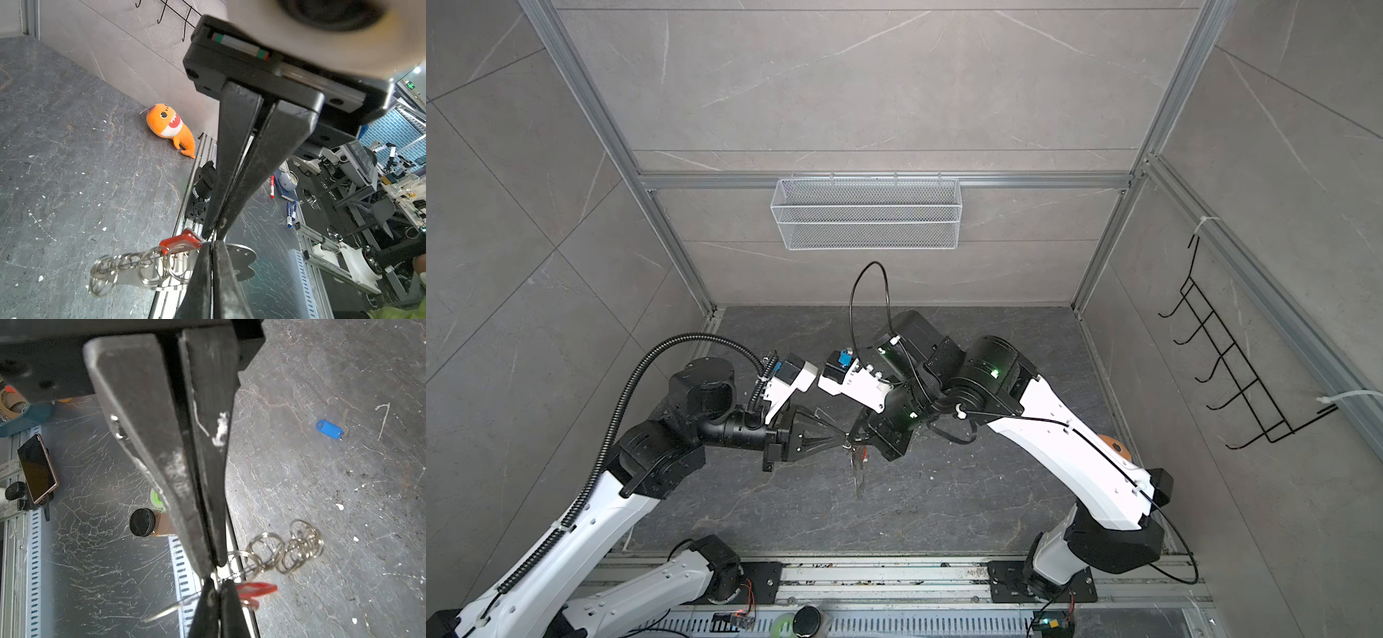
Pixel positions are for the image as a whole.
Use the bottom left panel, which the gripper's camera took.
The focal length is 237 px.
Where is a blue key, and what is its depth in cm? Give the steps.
Pixel: (330, 429)
Edges: (317, 423), (342, 436)
Size in the image = √((342 − 317)² + (436 − 423)²) = 28 px
Real size ≈ 5.1 cm
Depth = focal length × real size ÷ size in the image = 237 × 5.1 ÷ 28 = 43.2 cm
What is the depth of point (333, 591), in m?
0.380
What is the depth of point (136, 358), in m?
0.066
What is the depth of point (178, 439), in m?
0.073
